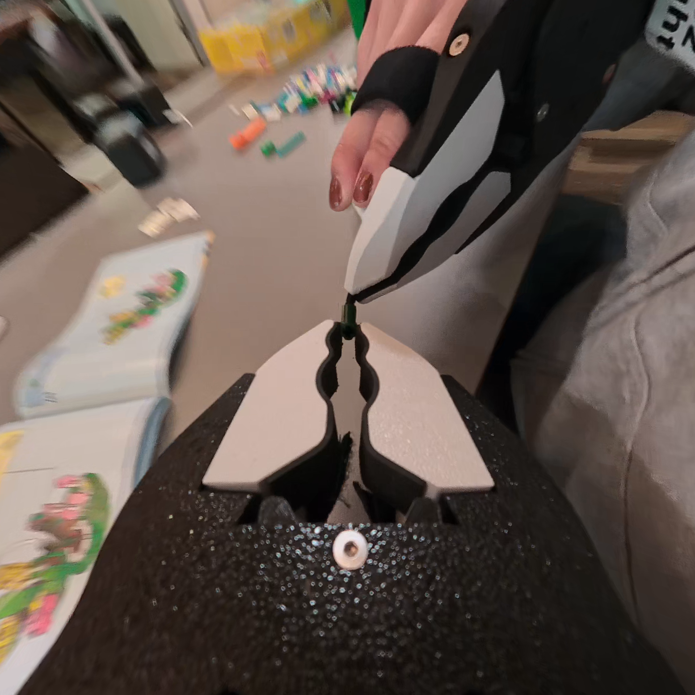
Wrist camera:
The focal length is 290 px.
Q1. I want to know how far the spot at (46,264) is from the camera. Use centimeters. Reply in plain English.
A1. Around 35.2cm.

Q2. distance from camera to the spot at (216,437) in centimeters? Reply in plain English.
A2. Depth: 7.3cm.

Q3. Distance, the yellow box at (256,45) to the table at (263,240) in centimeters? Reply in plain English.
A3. Straight line: 50.6cm.

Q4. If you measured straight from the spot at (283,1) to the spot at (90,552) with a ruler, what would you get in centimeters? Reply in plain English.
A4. 87.0cm

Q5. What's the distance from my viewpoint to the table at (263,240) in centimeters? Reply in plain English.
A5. It's 28.7cm away.

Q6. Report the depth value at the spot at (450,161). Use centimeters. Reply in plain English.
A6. Its depth is about 10.9cm.

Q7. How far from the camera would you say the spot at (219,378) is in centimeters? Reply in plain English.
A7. Approximately 21.3cm.

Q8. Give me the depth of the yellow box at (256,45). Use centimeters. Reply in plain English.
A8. It's roughly 52.5cm from the lens.

